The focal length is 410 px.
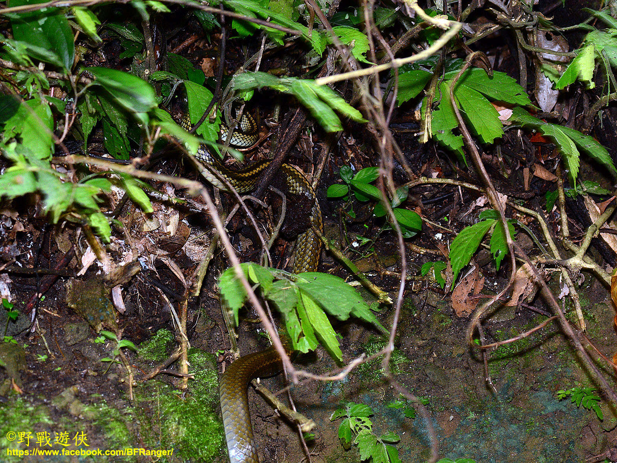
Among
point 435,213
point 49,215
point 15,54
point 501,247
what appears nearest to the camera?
point 15,54

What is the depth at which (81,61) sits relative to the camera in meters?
2.62

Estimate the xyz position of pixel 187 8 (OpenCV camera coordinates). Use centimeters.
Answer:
(-87, -161, 293)

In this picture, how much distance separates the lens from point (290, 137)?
3.06 meters

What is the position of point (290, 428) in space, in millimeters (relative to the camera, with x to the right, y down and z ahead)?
(-118, 1295, 2660)

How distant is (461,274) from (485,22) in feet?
6.92

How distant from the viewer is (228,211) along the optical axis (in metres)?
2.96

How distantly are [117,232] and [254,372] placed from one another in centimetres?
122

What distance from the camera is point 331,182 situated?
337cm

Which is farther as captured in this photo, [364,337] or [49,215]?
[364,337]

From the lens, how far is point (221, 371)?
2553 millimetres

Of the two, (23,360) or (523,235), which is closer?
(23,360)

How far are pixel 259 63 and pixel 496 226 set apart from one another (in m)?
1.97

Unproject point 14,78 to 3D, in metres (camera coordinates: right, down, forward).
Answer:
(-1.51, -0.79, 2.09)

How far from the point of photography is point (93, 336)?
222cm

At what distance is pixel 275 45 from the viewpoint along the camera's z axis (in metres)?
2.73

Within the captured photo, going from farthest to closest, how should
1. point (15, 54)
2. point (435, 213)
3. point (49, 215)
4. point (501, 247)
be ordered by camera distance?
point (435, 213) > point (501, 247) > point (49, 215) > point (15, 54)

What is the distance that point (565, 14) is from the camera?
3.29 metres

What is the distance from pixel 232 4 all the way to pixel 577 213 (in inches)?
118

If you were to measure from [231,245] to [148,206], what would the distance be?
1213 millimetres

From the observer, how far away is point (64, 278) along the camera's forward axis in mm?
2277

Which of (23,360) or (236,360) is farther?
(236,360)

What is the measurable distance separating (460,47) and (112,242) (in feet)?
8.96
